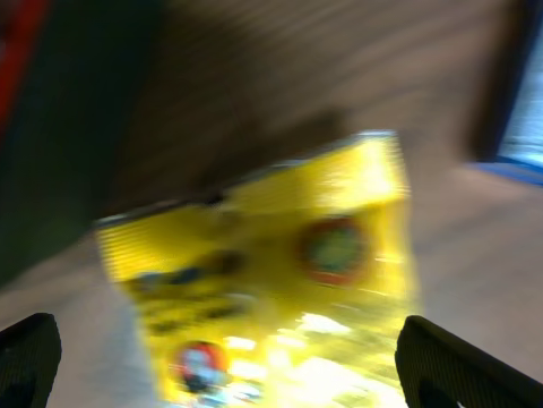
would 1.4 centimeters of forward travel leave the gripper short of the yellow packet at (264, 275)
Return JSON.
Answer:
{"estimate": true}
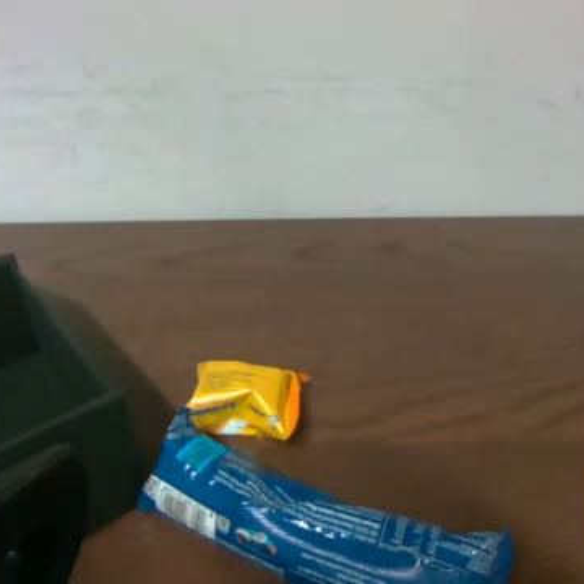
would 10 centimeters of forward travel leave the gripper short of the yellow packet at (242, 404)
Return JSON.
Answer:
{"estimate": true}
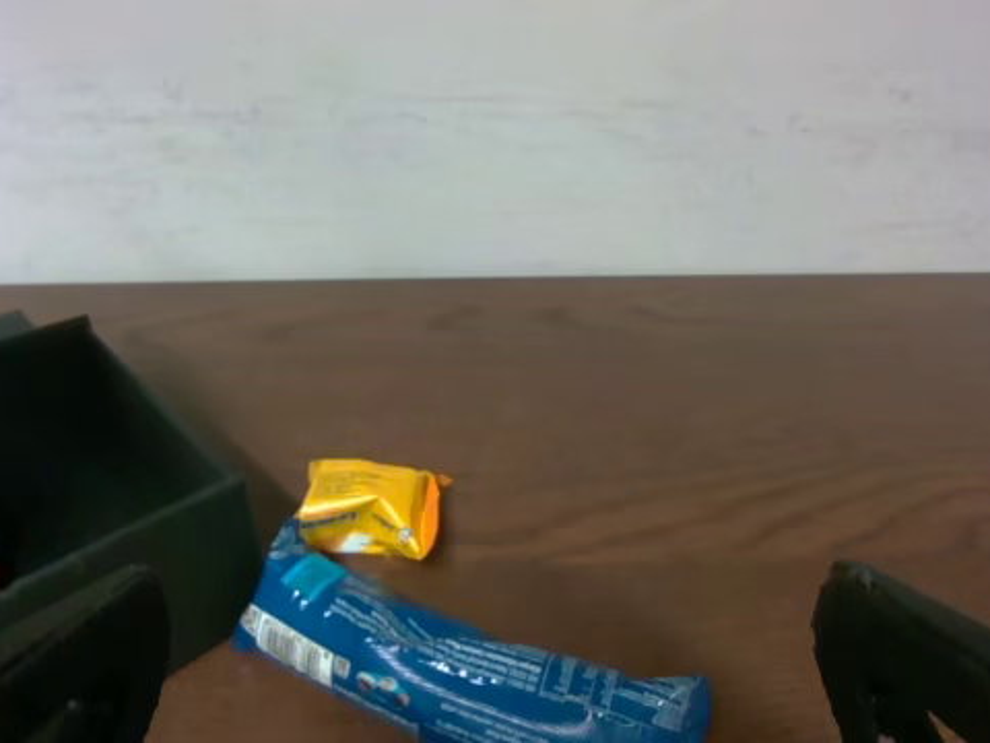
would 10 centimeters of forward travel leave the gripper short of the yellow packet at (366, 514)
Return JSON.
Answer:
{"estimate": true}
